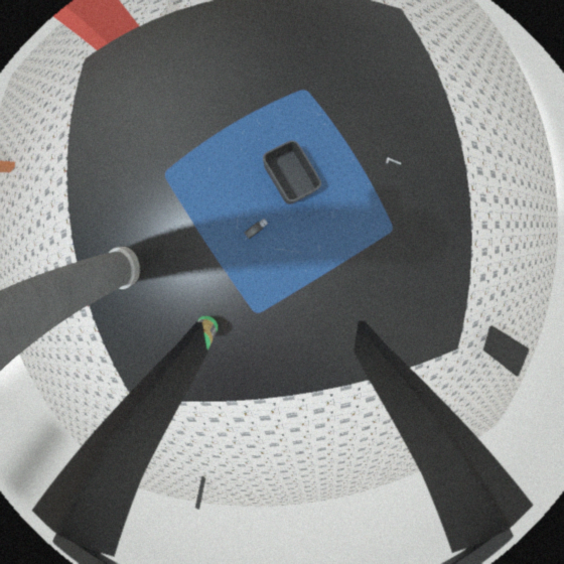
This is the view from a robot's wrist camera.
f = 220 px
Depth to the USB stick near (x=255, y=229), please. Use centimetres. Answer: 37.8 centimetres
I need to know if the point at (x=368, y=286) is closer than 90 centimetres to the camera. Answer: Yes
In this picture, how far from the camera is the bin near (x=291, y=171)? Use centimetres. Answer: 35.6 centimetres
